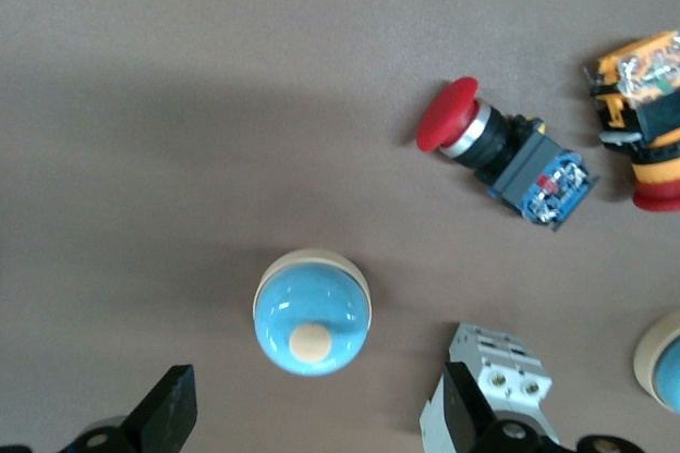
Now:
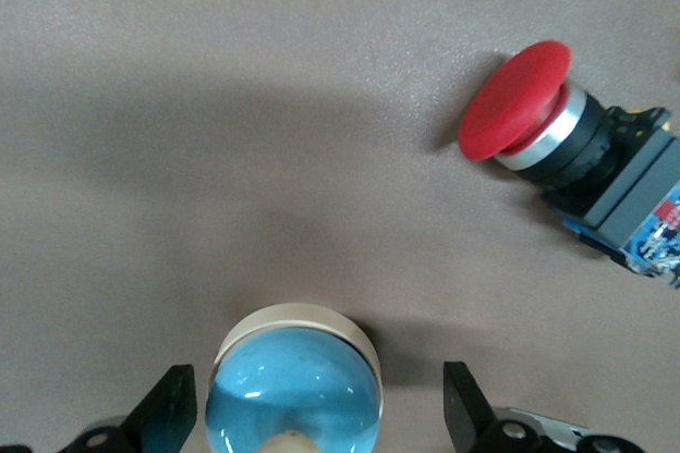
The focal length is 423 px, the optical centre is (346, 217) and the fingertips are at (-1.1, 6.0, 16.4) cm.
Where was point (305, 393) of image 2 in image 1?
[320, 302]
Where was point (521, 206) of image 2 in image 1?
[462, 181]
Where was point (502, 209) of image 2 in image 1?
[450, 183]
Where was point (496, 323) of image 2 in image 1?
[449, 263]
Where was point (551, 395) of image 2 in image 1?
[489, 313]
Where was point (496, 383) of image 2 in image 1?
[450, 305]
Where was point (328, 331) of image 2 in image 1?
[334, 266]
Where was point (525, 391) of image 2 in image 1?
[471, 310]
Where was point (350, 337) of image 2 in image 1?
[349, 270]
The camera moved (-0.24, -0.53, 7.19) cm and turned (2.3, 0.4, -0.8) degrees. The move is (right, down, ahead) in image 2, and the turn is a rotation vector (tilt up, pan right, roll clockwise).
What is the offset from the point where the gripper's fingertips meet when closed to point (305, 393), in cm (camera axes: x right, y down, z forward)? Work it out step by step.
In image 1: (320, 302)
Lens distortion: small
Corrected for the turn = (320, 302) rotated by (-2.3, -0.4, 0.8) degrees = (315, 319)
Disparity in y = 319 − 393 = -74 px
Pixels from centre = 319 − 217 = 102 px
Depth = (focal length × move down − pixels from centre × move ahead) / disparity = (423 × (-0.53) − 102 × 7.19) / (-74) = (-224.19 − 733.38) / (-74) = -957.57 / (-74) = 12.9 cm
Right of the camera = (x − centre x) × depth / focal length = (305 − 346) × 12.9 / 423 = -1.3 cm
Down from the camera = (y − centre y) × depth / focal length = (393 − 217) × 12.9 / 423 = 5.4 cm
Offset = (right, down, depth) − fingertips = (-1.3, 5.4, 12.9) − (-1.1, 6.0, 16.4) = (-0.2, -0.6, -3.5) cm
If I closed now, would that point be between the fingertips? maybe
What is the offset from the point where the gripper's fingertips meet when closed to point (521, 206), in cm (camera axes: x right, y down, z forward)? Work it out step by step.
In image 1: (462, 181)
Lens distortion: small
Corrected for the turn = (462, 181) rotated by (-2.3, -0.4, 0.8) degrees = (459, 200)
Disparity in x = 459 − 521 = -62 px
Pixels from centre = 459 − 346 = 113 px
Depth = (focal length × move right − pixels from centre × move ahead) / disparity = (423 × (-0.24) − 113 × 7.19) / (-62) = (-101.52 − 812.47) / (-62) = -913.99 / (-62) = 14.7 cm
Right of the camera = (x − centre x) × depth / focal length = (521 − 346) × 14.7 / 423 = 6.1 cm
Down from the camera = (y − centre y) × depth / focal length = (206 − 217) × 14.7 / 423 = -0.4 cm
Offset = (right, down, depth) − fingertips = (6.1, -0.4, 14.7) − (-1.1, 6.0, 16.4) = (7.2, -6.4, -1.7) cm
If I closed now, would that point be between the fingertips? no
